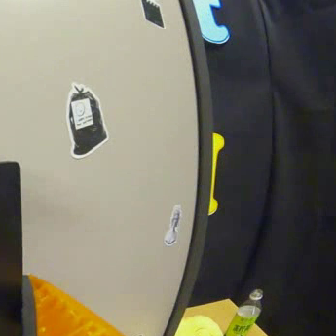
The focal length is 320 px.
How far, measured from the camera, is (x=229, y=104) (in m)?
1.08

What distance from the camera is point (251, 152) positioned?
44.92 inches

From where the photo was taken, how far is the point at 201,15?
1.01 m

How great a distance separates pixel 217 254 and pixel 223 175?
0.33 meters

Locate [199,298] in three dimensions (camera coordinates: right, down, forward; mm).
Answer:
(182, 563, 1178)

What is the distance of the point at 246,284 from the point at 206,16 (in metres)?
1.15

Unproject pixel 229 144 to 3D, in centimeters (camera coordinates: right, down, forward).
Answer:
(21.8, -8.3, 109.7)

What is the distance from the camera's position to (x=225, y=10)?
41.23 inches

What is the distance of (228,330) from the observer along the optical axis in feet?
2.53

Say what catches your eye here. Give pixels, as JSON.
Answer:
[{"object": "shoe cabinet door", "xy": [40, 72]}, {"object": "small green bottle", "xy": [242, 320]}]

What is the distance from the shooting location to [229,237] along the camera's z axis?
45.80 inches

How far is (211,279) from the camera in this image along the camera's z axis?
117.7cm

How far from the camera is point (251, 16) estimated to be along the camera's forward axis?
1.09 m
